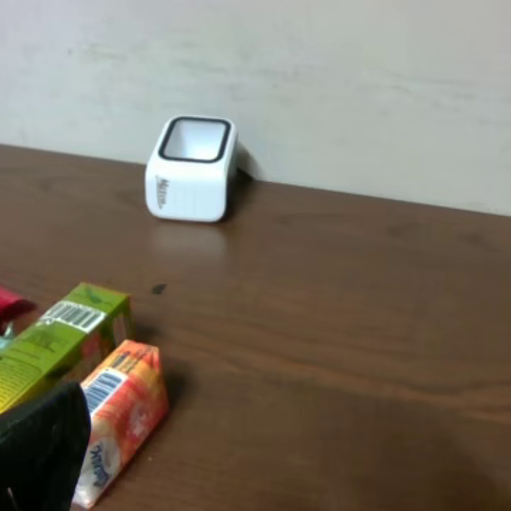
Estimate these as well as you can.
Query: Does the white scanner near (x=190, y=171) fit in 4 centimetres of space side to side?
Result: No.
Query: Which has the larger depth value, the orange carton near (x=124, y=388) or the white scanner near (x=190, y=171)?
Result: white scanner
